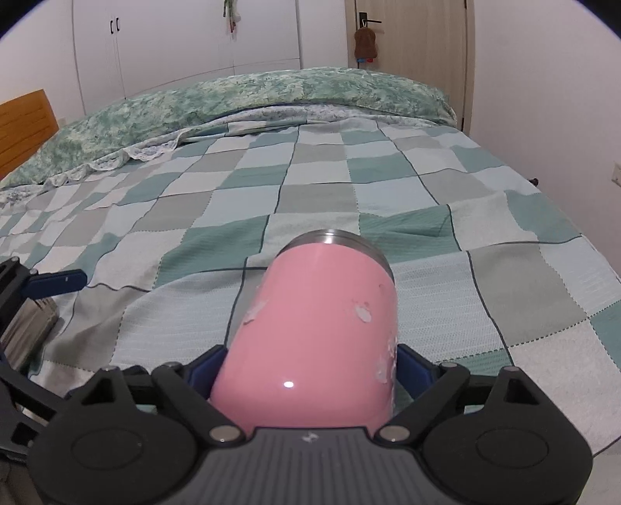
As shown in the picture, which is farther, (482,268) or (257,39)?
(257,39)

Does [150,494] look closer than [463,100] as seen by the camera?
Yes

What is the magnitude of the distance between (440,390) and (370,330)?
0.122ft

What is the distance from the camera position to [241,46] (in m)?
1.37

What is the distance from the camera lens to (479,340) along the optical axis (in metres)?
0.18

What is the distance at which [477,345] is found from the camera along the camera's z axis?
175mm

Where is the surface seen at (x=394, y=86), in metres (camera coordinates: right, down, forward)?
(0.242, -0.577, 0.702)

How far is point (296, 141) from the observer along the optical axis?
562 mm

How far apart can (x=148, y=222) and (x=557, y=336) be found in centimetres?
46.7

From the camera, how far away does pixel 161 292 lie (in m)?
0.23

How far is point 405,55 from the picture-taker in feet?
4.67

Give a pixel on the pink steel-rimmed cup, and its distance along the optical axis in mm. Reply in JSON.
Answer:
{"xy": [321, 322], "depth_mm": 100}

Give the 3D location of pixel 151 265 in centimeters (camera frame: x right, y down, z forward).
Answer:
(-16.8, -1.4, 26.5)

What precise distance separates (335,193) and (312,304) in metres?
0.28

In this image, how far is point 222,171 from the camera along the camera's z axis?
0.46 m

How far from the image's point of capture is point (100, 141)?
71.4 centimetres

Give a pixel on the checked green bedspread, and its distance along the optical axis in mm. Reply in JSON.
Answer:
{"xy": [349, 186], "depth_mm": 377}

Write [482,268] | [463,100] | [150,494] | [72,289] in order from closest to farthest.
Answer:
[150,494]
[72,289]
[482,268]
[463,100]

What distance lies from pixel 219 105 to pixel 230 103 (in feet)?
0.10
